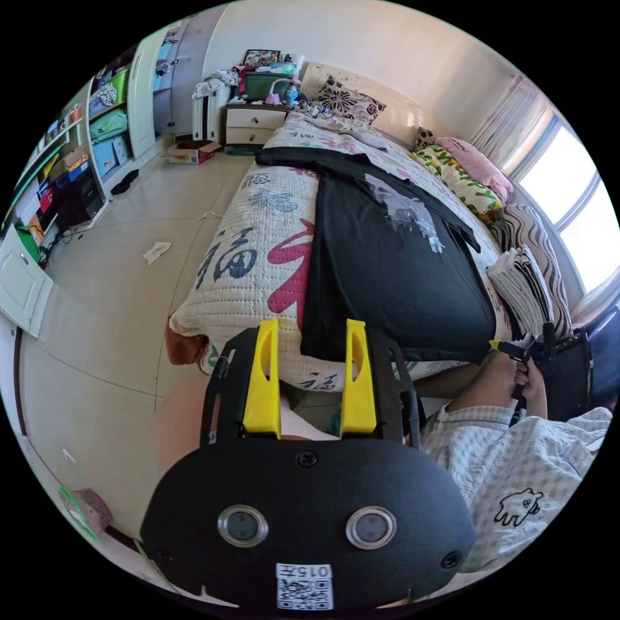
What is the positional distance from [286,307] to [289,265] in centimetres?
5.2

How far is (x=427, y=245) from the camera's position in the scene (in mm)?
369

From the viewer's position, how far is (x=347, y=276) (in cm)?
23.8

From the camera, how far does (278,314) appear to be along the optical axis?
0.611 feet

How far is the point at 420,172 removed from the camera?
2.708 feet

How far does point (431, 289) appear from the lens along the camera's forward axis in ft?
0.991

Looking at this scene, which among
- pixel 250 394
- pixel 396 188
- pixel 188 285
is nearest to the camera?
pixel 250 394

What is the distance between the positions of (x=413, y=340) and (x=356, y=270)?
146 mm

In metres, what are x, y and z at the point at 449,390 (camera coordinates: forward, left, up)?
(0.504, -0.486, -0.268)

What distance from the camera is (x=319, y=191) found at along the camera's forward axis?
1.041 feet

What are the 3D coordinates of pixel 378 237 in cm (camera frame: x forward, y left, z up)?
(31.0, -12.3, 14.5)

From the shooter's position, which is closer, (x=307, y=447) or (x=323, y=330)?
(x=307, y=447)

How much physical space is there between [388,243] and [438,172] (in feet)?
5.090

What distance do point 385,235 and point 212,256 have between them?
0.309 meters

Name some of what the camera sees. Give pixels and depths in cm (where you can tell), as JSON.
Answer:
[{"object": "black short sleeve t-shirt", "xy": [394, 272], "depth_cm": 28.2}, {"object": "quilted bed cover", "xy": [258, 258], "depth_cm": 20.0}, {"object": "strip", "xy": [323, 258], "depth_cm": 22.5}, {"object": "nightstand", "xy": [252, 122]}, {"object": "cardboard box", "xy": [190, 151]}]

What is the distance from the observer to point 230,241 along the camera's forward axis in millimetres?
220

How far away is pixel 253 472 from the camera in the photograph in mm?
40
